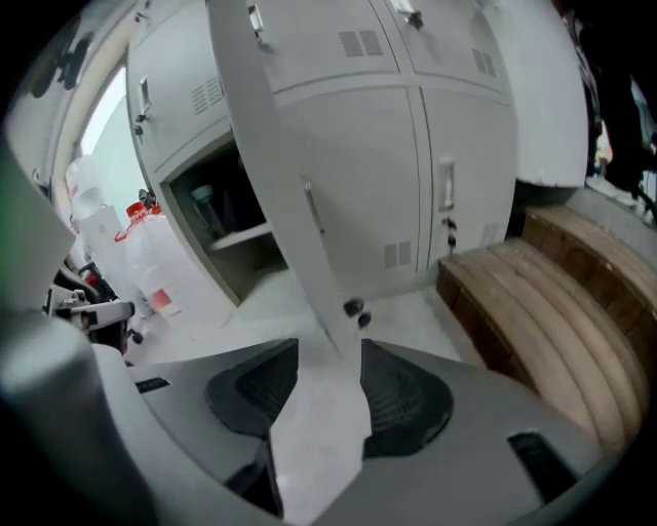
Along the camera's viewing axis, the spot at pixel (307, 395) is 0.268 metres out.
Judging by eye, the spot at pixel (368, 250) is 0.339 metres from the camera.
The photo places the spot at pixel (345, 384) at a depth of 0.270 metres.
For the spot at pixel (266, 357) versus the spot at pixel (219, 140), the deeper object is the spot at pixel (219, 140).
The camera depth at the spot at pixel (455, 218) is 0.288 metres.
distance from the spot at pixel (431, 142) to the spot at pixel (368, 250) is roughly 0.252 metres
